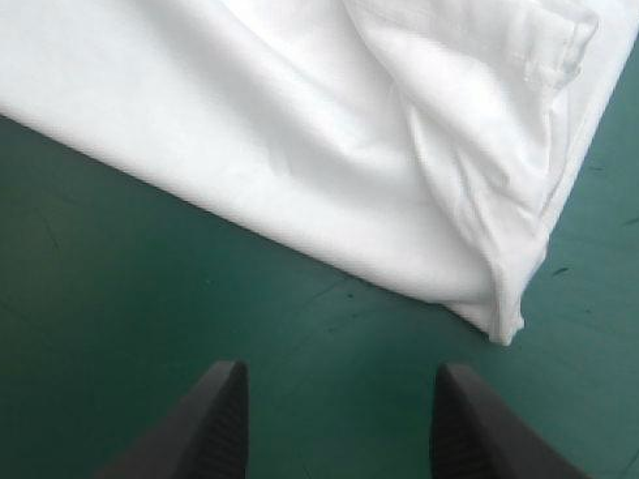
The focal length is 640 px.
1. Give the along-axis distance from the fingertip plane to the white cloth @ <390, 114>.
About 14.6 centimetres
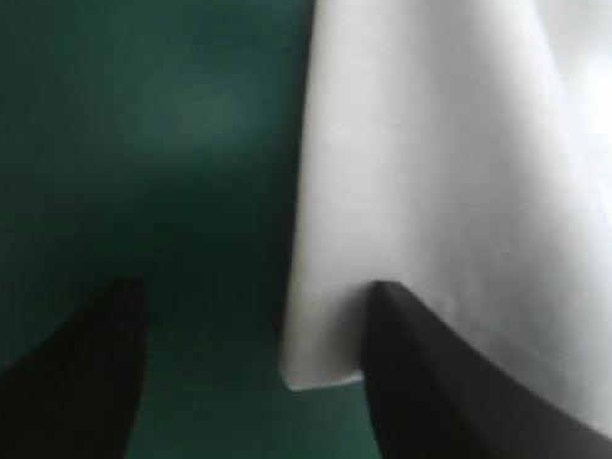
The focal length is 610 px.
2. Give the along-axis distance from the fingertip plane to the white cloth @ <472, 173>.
About 0.7 centimetres
